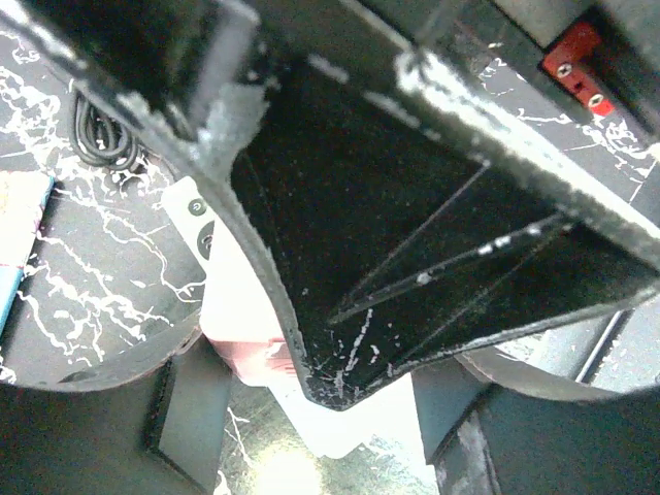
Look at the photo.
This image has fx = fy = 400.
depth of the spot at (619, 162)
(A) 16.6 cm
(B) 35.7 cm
(B)
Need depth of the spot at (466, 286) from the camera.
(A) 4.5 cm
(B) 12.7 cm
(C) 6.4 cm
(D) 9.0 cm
(C)
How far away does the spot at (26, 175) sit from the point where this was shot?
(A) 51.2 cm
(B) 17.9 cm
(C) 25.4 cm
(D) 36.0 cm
(D)
